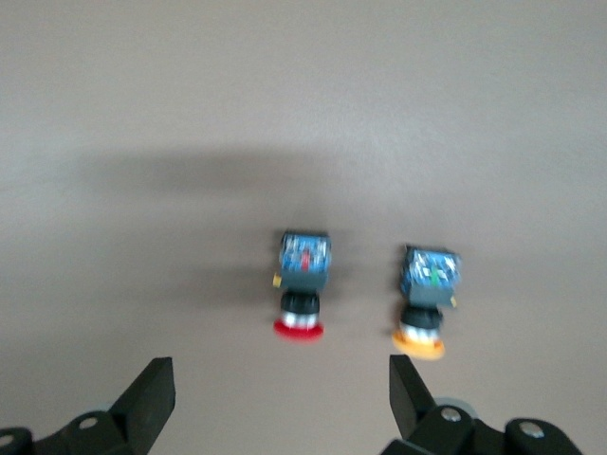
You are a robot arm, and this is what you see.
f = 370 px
**What distance is the surface at (556, 64) from the camera at?**
10 inches.

**What distance is the surface at (174, 283) from the camera at?**
11 inches.

**Can you estimate how far the surface at (101, 216) is from the surface at (174, 283)?**
3 inches.

**how far the surface at (505, 340) from the surface at (111, 102)**
14 inches.

**Estimate the real-world distance between the surface at (273, 321) and the surface at (466, 358).**
6 inches.

**What's the distance to the surface at (101, 216) from the camera position?**
11 inches.

